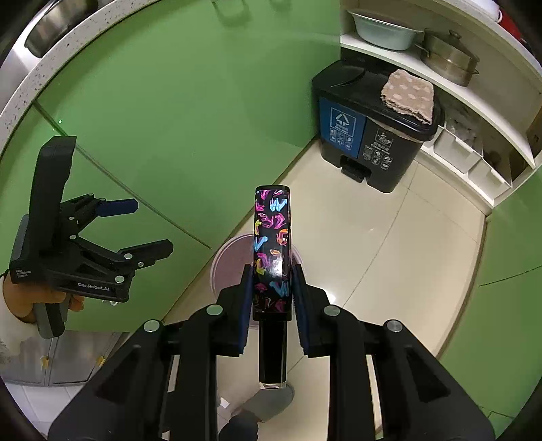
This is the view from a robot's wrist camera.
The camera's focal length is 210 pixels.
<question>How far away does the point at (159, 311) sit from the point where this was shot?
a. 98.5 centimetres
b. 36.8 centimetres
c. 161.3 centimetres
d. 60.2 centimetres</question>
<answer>d</answer>
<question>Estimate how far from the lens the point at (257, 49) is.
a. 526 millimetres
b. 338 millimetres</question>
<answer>b</answer>
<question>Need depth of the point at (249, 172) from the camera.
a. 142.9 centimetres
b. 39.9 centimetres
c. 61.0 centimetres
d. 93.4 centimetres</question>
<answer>c</answer>
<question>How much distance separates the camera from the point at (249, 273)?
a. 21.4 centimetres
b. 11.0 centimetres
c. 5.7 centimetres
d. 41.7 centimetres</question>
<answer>b</answer>
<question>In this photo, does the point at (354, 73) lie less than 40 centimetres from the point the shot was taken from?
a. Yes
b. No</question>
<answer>b</answer>
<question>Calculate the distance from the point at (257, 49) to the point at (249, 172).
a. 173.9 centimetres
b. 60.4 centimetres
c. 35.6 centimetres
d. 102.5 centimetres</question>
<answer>c</answer>
